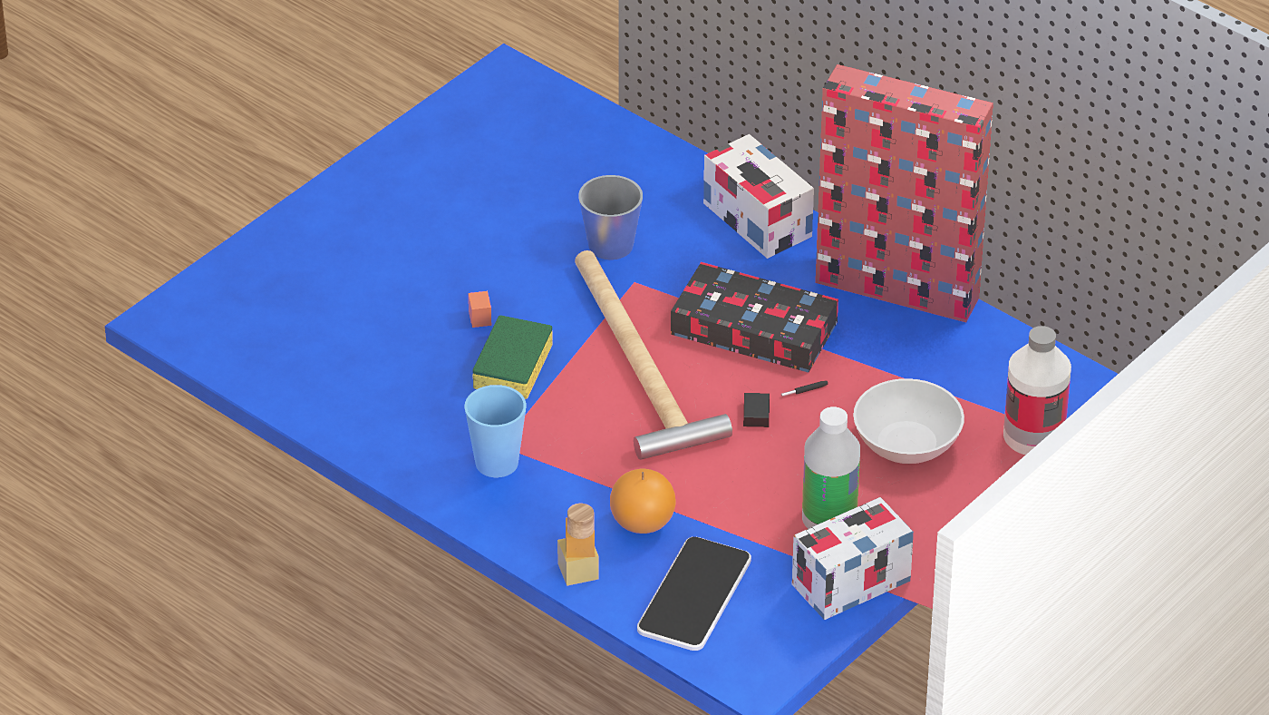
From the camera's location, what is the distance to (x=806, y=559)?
4809 mm

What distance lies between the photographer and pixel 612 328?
5.157 meters

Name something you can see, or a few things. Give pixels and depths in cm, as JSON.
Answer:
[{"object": "phone", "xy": [693, 593], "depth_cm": 484.5}, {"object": "box", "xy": [758, 196], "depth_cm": 523.7}]

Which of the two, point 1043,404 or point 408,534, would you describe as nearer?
point 1043,404

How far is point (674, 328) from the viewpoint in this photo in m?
5.161

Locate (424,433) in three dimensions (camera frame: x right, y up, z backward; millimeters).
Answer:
(-239, -86, -5046)

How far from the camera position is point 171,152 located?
6507 millimetres

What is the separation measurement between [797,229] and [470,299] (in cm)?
40.7

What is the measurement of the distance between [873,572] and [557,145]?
2.811ft

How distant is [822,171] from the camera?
512.2 centimetres

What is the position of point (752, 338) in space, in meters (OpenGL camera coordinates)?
(0.137, 0.021, -5.122)

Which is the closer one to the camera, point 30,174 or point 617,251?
point 617,251

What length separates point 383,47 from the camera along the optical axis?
6692mm

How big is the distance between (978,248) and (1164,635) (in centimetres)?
55.9

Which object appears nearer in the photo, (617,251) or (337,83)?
(617,251)

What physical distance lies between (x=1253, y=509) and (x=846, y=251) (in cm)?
60.8

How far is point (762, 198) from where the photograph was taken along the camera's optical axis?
5235 millimetres

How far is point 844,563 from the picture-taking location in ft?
15.698
